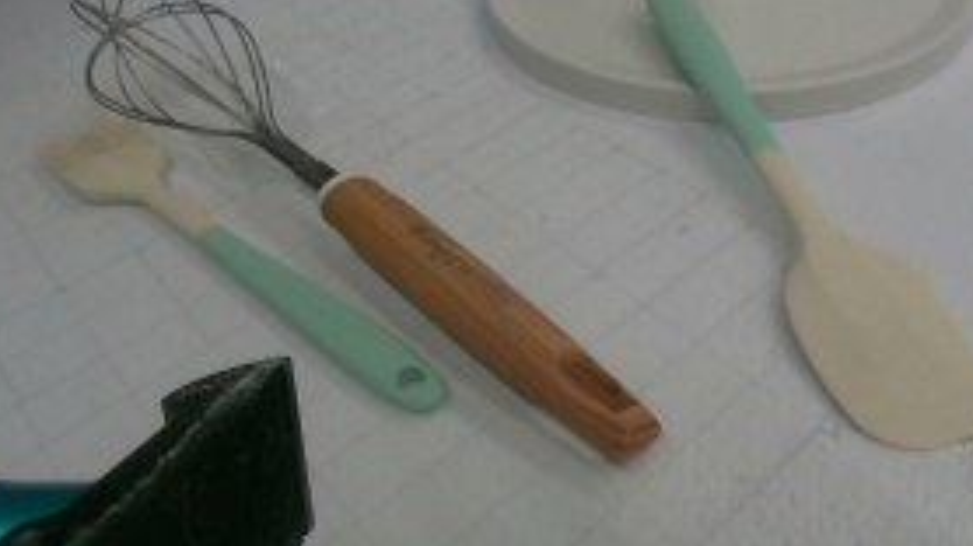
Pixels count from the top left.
If the handle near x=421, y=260 and the whisk traded places in a tray, with the whisk moving to where the handle is, which way in the image would the whisk move, right or left?
Answer:
right
When handing tools across in bottom-to-top image order, which of the handle or the whisk passes over first?
Answer:
the handle
Facing the camera, which way do I nudge the handle so it gets nearer the whisk, my left or right?
Answer:
right
If someone denied that the whisk is farther from the camera than the handle, would they be right or wrong?
Answer:
wrong
A time-of-flight sensor at the camera times light round trips. Which gives the shorter round trip: the whisk or the handle?
Answer:
the handle
